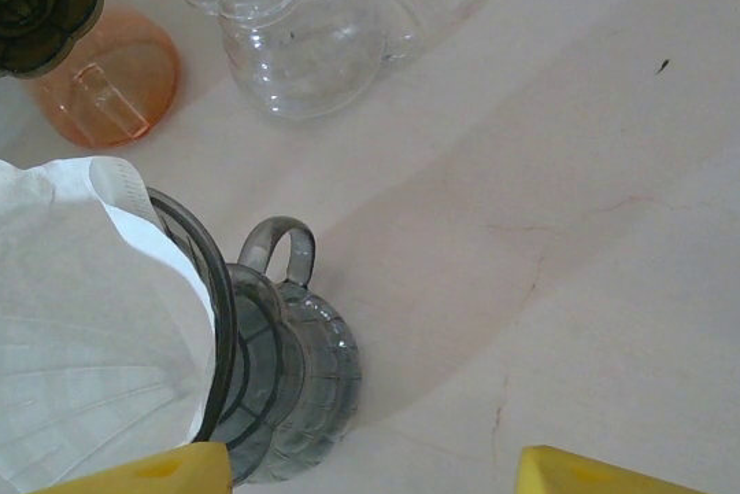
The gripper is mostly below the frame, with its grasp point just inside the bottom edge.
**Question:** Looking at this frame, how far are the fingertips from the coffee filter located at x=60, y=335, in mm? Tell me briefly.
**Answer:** roughly 148 millimetres

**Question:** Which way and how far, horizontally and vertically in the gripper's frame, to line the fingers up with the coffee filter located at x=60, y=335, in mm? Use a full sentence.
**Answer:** Move the gripper 111 millimetres to the left and 32 millimetres down.

